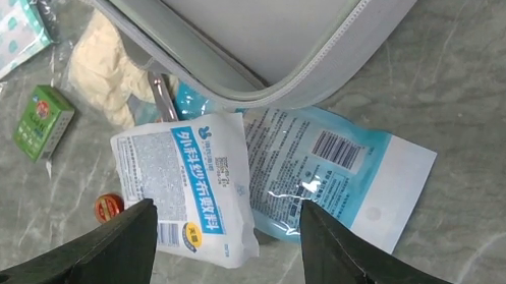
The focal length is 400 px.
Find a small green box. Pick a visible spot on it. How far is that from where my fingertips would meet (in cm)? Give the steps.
Where the fingertips would meet: at (227, 207), depth ≈ 14.9 cm
Small green box: at (47, 116), depth ≈ 32.5 cm
Forward = object depth − fingertip depth = 32.5 − 14.9 = 17.6 cm
Right of the fingertips ≈ -15.4 cm
Down from the fingertips ≈ -5.2 cm
Straight-line distance = √(forward² + right² + down²) = √(17.6² + (-15.4)² + (-5.2)²) = 24.0 cm
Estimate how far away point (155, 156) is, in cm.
27.6
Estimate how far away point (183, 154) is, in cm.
26.2
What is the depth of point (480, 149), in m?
0.225
